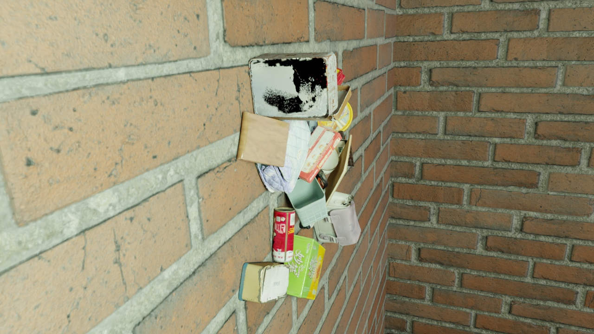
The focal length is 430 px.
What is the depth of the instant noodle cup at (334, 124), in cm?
137.5
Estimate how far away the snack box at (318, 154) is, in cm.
112.0
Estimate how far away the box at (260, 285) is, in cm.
99.9
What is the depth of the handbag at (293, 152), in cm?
103.4
